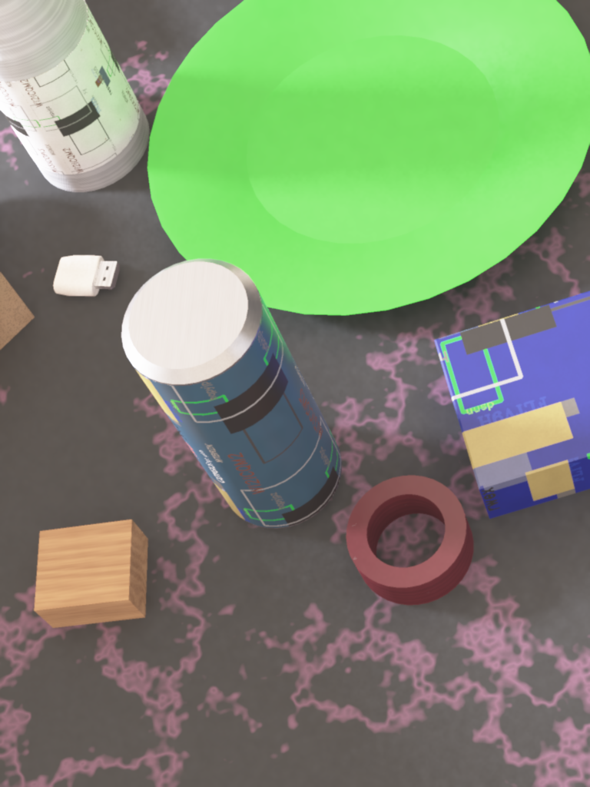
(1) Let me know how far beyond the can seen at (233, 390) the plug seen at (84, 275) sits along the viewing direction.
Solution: About 18.2 centimeters.
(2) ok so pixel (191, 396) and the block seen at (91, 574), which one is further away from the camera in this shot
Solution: The farther one is the block seen at (91, 574).
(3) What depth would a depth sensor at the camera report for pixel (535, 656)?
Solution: Maybe 60.7 centimeters.
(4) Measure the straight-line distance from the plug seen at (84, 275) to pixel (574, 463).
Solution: Looks like 26.1 centimeters.
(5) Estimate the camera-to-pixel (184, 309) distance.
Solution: The depth is 56.2 centimeters.
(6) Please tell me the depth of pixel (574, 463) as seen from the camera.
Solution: It's roughly 61.2 centimeters from the lens.
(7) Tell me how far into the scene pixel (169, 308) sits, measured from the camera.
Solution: That's 56.4 centimeters.
